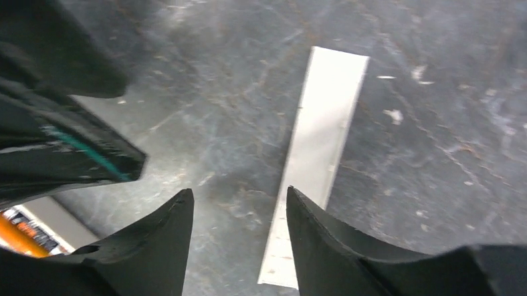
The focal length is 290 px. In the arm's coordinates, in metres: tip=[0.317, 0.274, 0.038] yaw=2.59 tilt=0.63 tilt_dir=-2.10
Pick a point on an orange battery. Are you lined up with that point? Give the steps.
Orange battery: pixel (17, 240)
Spot straight below the gripper: (240, 178)
Gap right in the image ≈ -0.128 m
Gap up in the image ≈ -0.032 m
Image right, in the arm's axes = (cos(yaw), sin(yaw)) = (cos(2.59), sin(2.59)) = (-0.852, 0.524)
Image up, in the arm's axes = (-sin(yaw), cos(yaw)) = (-0.524, -0.852)
Move = gap right × image right + gap up × image up = -0.128 × (-0.852, 0.524) + (-0.032) × (-0.524, -0.852) = (0.126, -0.040) m
New position = tip + move = (0.317, 0.274) + (0.126, -0.040) = (0.443, 0.234) m
Distance to move = √(0.126² + (-0.040)²) = 0.132 m
Lined up (within 0.02 m)? 0.132 ≥ 0.02, so no
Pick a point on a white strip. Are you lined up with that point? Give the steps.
White strip: pixel (336, 68)
Spot straight below the gripper: (240, 178)
Gap right in the image ≈ 0.052 m
Gap up in the image ≈ 0.064 m
Image right, in the arm's axes = (cos(yaw), sin(yaw)) = (cos(2.59), sin(2.59)) = (-0.852, 0.524)
Image up, in the arm's axes = (-sin(yaw), cos(yaw)) = (-0.524, -0.852)
Move = gap right × image right + gap up × image up = 0.052 × (-0.852, 0.524) + 0.064 × (-0.524, -0.852) = (-0.078, -0.027) m
New position = tip + move = (0.317, 0.274) + (-0.078, -0.027) = (0.239, 0.247) m
Distance to move = √((-0.078)² + (-0.027)²) = 0.083 m
Lined up (within 0.02 m)? 0.083 ≥ 0.02, so no
